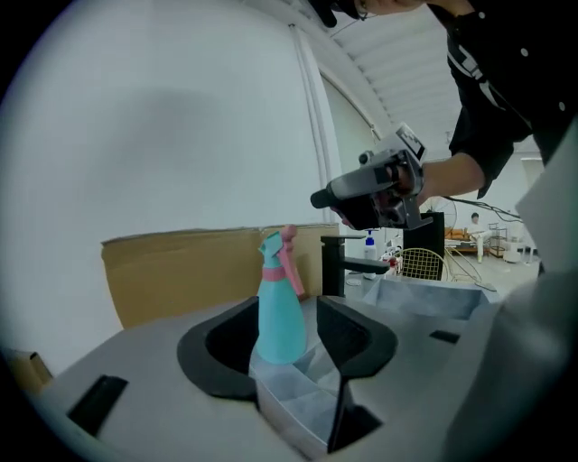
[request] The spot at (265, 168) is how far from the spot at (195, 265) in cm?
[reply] about 28.5 cm
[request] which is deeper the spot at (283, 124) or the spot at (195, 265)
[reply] the spot at (283, 124)
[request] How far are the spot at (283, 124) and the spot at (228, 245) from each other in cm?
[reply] about 41.5 cm
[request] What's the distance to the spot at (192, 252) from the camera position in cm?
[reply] about 21.8 cm
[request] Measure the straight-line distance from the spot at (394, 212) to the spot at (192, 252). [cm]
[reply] about 33.9 cm
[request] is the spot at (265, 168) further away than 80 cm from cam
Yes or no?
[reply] no
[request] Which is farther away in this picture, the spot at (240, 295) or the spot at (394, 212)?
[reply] the spot at (240, 295)
